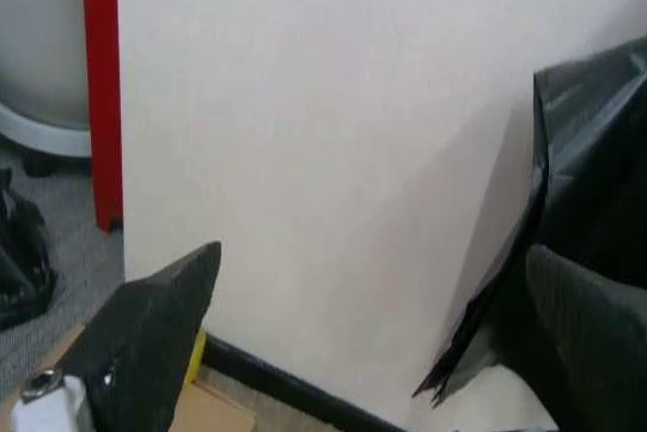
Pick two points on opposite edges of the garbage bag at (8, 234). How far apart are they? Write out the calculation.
Actual span ≈ 25.8 cm
Endpoints: (8, 171), (8, 327)
Apparent span = 327 − 171 = 156 px
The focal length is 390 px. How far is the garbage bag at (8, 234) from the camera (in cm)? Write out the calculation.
Distance = focal length × actual span / apparent span = 390 × 25.8 / 156 = 64.5 cm
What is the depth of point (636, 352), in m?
0.082
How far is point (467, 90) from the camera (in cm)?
42.3
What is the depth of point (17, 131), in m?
0.807
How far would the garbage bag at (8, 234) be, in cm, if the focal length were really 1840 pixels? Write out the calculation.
Distance = focal length × actual span / apparent span = 1840 × 25.8 / 156 = 304.3 cm
